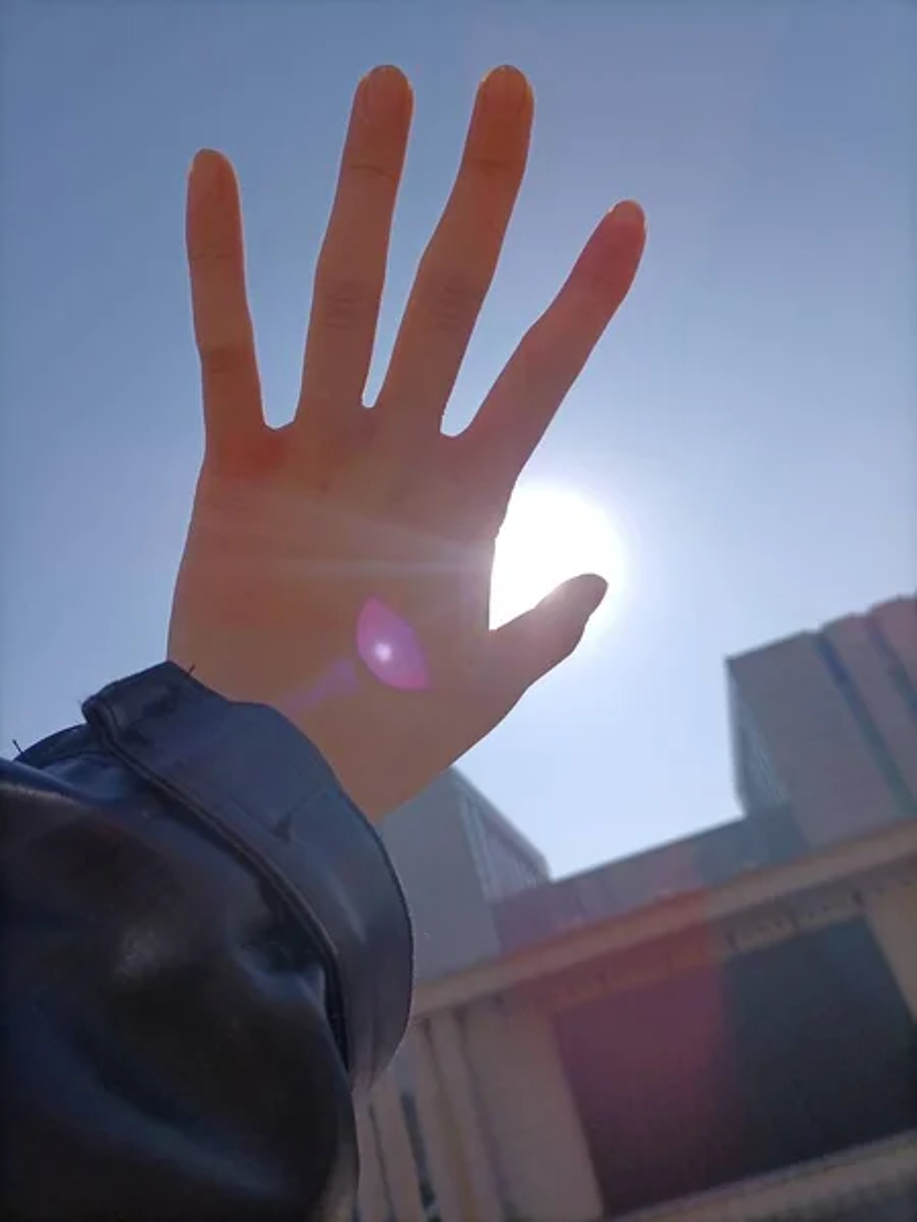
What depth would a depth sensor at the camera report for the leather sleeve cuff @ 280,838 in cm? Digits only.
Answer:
33.4
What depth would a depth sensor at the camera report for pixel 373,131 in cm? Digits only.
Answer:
43.8
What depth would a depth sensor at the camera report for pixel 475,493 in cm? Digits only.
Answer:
45.6
